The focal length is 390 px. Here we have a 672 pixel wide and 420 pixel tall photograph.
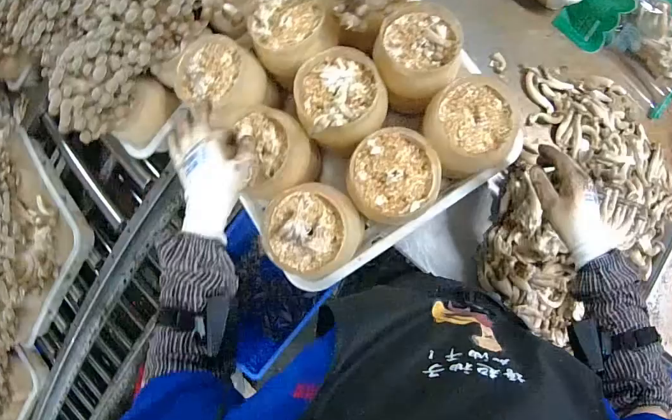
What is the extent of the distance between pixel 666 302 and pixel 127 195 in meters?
1.714

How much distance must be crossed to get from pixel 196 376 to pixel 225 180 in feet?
0.759

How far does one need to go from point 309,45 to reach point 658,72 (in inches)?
28.52

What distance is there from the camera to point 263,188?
0.555 metres

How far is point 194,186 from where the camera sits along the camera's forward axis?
0.461 m

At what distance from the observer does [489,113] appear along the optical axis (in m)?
0.507

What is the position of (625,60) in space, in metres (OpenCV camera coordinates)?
(0.615, -0.318, 0.620)

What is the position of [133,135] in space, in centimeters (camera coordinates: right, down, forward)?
(-37.9, -13.3, 64.8)

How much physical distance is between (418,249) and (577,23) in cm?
57.9

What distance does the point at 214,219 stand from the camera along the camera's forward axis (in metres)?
0.458

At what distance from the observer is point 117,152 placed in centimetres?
80.9

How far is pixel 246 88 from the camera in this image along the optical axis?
21.92 inches

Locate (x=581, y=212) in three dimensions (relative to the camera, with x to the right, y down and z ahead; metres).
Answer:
(0.302, 0.006, 0.415)

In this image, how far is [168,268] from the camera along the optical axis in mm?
423

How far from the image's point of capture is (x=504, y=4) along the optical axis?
26.48 inches

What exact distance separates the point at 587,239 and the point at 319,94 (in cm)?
41.1

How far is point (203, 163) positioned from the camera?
458 millimetres

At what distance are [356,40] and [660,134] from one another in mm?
647
